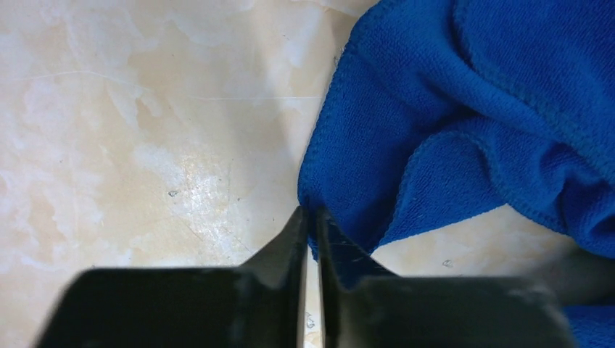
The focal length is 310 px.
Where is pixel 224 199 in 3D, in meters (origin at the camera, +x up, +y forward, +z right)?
(-0.013, 0.153, -0.043)

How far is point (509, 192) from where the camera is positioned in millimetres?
130

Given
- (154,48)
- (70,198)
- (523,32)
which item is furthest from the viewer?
(70,198)

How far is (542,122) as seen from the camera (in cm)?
11.3

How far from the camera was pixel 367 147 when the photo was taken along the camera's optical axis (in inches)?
5.51

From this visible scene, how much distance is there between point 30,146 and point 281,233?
13.6 centimetres

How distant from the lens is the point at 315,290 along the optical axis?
7.6 centimetres

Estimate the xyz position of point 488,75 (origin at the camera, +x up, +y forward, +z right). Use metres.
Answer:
(0.036, 0.114, 0.065)

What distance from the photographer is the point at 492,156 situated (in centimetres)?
12.3

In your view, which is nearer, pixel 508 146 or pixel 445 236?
pixel 508 146

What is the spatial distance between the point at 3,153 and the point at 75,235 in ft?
0.168

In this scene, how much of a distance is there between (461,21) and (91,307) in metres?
0.133

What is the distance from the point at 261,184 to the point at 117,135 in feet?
0.234

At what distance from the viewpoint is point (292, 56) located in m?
0.134

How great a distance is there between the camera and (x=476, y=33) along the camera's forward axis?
0.375 ft

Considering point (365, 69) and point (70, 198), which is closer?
point (365, 69)

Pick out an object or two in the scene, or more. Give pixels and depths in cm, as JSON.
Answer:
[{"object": "blue towel", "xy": [472, 109], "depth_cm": 12.5}]

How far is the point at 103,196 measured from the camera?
0.155 metres
